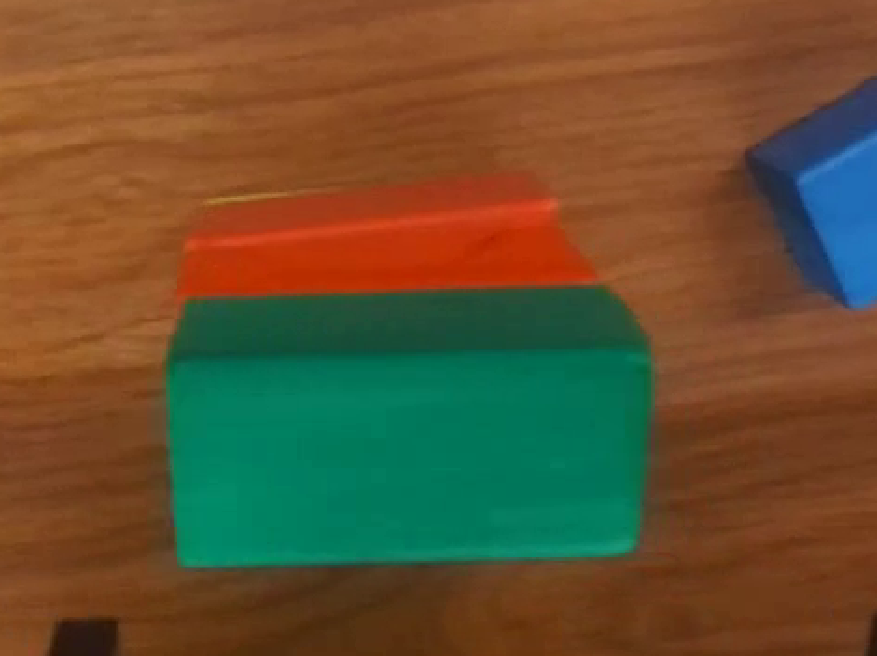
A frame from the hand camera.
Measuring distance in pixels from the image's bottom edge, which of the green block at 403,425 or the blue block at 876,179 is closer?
the green block

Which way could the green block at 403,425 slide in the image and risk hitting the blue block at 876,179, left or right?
right

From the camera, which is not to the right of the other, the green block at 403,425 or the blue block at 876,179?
the green block

